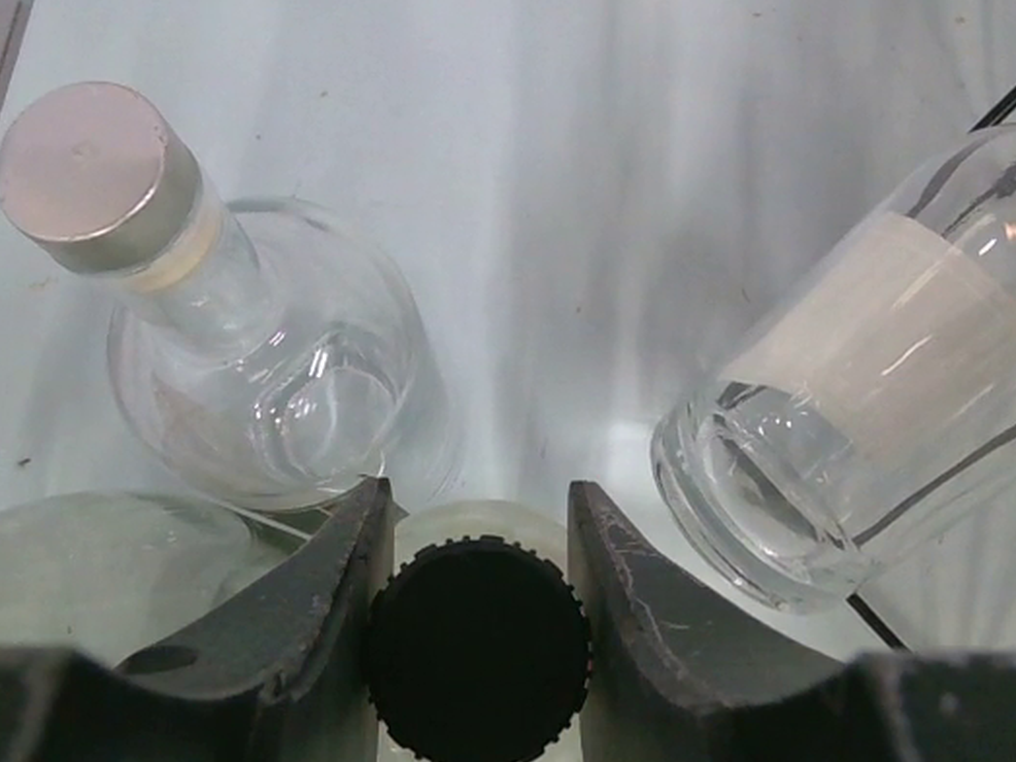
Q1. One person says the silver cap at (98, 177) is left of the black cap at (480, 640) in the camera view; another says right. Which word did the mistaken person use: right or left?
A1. Right.

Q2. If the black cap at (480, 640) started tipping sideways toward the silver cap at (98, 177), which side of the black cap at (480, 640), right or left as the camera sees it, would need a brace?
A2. Left.

